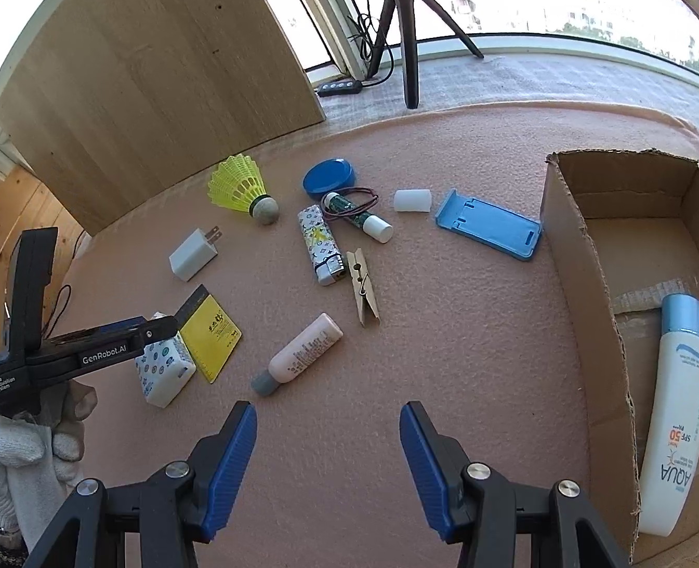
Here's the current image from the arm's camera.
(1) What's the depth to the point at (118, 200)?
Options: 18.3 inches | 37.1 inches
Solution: 18.3 inches
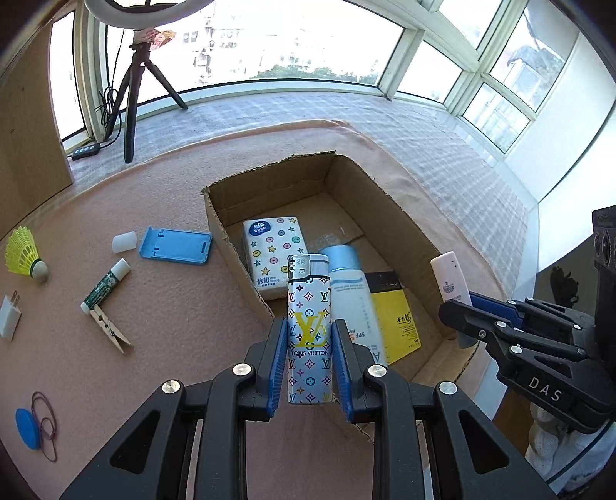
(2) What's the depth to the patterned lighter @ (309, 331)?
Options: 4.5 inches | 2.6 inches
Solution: 4.5 inches
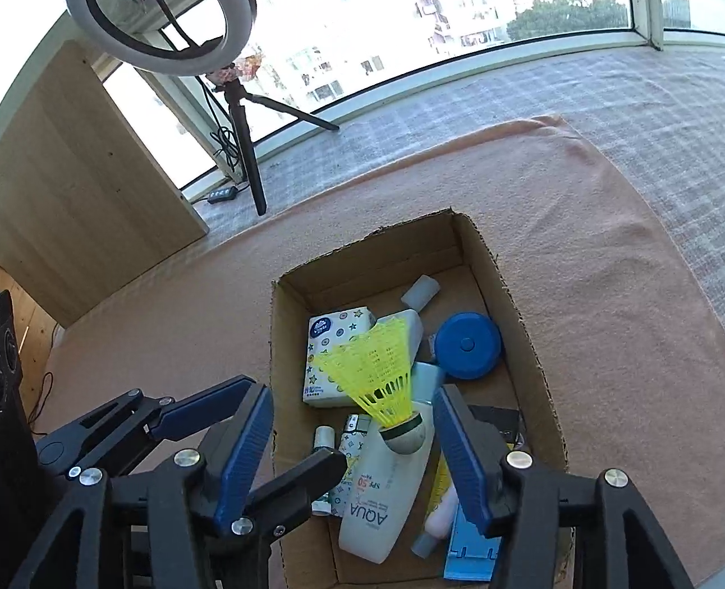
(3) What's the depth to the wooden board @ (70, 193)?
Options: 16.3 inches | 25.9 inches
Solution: 16.3 inches
